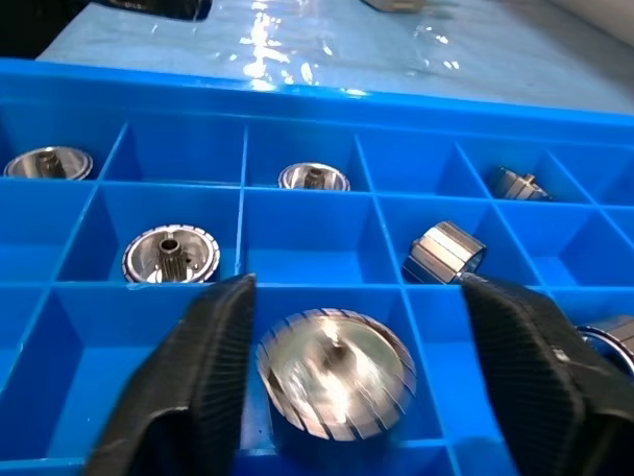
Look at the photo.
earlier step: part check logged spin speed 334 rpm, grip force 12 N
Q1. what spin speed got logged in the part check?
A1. 334 rpm

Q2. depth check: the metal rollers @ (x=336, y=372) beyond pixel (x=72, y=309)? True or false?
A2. False

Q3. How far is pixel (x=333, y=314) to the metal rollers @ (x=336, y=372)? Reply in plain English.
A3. A string stretched from pixel (x=333, y=314) to the metal rollers @ (x=336, y=372) would measure 1.7 centimetres.

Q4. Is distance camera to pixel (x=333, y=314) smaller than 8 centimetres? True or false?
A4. False

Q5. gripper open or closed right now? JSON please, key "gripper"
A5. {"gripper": "open"}

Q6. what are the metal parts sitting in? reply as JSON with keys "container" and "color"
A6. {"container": "divided tray", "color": "blue"}

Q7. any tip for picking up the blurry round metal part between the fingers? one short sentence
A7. Center the fingers on its outer rim and close gently so the ridged edge doesn't get scratched.

